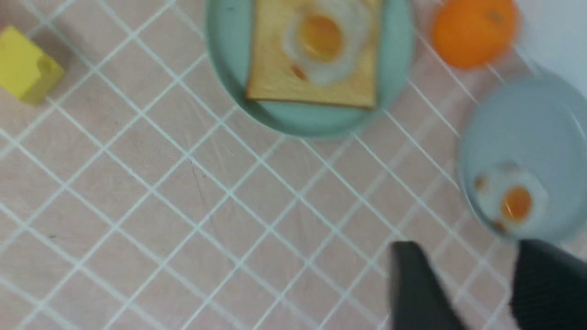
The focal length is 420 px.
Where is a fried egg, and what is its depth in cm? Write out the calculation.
Position in the image: (327, 33)
Edges: (282, 42), (365, 42)
Size in pixels = 365 − 282 = 83 px
Physical size ≈ 7.1 cm
Distance from the camera = focal length × physical size / size in pixels = 420 × 7.1 / 83 = 35.9 cm
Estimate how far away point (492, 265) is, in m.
0.441
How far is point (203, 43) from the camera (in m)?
0.360
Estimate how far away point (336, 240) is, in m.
0.393
